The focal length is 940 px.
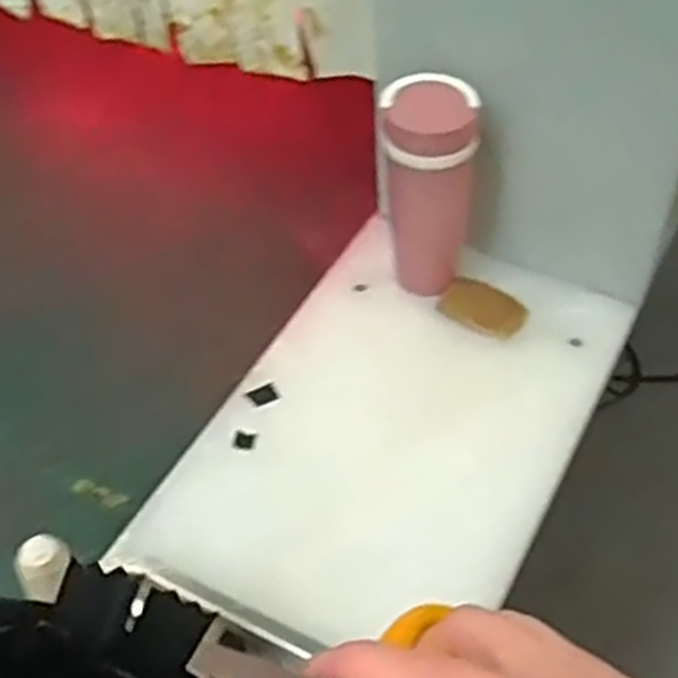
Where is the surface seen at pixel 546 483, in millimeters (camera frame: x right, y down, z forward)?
(147, 103, 652)

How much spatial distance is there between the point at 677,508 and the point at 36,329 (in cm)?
100.6

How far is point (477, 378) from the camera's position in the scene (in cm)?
70.3

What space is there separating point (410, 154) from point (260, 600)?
0.323m

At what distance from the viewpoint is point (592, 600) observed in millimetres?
1429

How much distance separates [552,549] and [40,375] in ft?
2.749

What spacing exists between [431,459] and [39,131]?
1.956ft

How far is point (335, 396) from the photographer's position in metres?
0.704

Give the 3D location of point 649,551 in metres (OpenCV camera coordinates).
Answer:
(0.487, 0.334, 1.428)

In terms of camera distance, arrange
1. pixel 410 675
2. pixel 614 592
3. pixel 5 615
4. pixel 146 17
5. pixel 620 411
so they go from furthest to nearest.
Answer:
pixel 620 411 > pixel 614 592 > pixel 146 17 > pixel 410 675 > pixel 5 615

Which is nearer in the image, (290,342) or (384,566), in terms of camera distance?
(384,566)

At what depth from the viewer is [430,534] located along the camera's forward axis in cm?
64.9

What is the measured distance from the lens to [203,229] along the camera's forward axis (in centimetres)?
101.0

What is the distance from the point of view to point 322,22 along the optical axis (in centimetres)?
73.2

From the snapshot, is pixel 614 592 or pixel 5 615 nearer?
pixel 5 615

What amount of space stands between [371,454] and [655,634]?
922 mm

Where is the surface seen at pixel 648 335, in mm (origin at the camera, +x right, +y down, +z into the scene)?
(659, -8, 1951)

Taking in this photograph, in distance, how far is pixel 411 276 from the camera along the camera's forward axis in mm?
759

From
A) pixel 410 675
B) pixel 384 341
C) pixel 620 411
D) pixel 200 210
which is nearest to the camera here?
pixel 410 675

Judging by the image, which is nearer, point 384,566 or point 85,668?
point 85,668

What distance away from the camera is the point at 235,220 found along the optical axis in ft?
3.282

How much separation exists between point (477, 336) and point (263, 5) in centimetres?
31.0

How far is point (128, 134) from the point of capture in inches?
39.70
